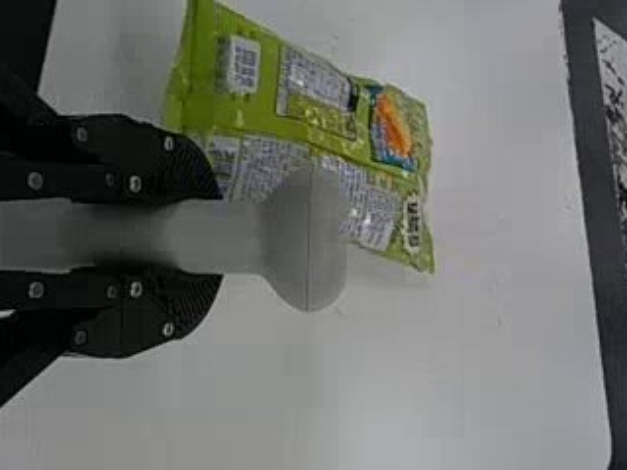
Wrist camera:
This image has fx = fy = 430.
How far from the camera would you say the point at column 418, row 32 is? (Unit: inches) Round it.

Around 18 inches.

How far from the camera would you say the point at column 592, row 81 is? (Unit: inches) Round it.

Around 86 inches.

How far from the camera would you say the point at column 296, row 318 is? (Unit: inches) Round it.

Around 13 inches.

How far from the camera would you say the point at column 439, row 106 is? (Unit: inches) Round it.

Around 18 inches.

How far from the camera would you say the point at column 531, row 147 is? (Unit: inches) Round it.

Around 20 inches.

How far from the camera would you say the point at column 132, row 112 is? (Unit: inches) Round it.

Around 12 inches.

